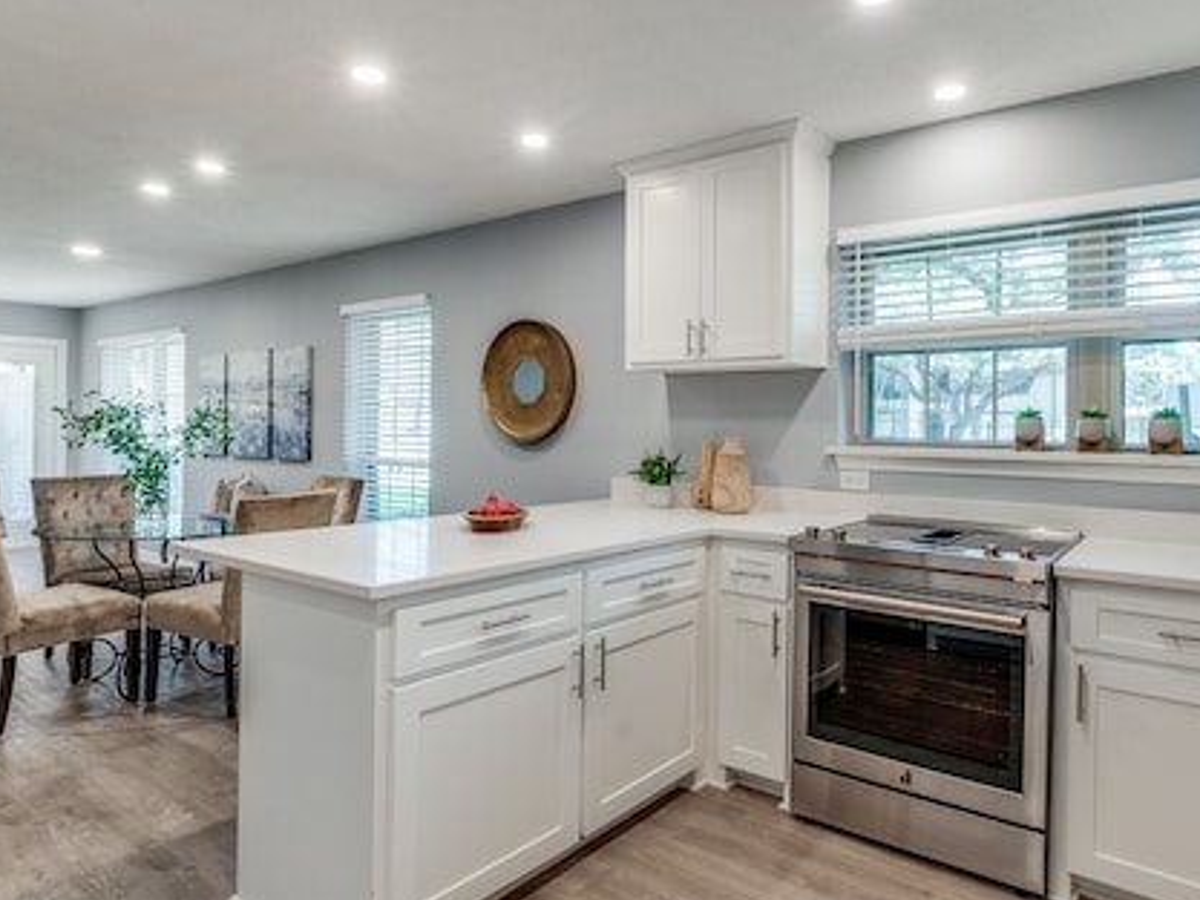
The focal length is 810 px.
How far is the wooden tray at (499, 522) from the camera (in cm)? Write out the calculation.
Endpoints: (465, 521), (525, 521)
Real size ≈ 20.1 cm
Size in pixels = 525 - 465 = 60 px
Distance = focal length × real size / size in pixels = 810 × 20.1 / 60 = 271.4 cm
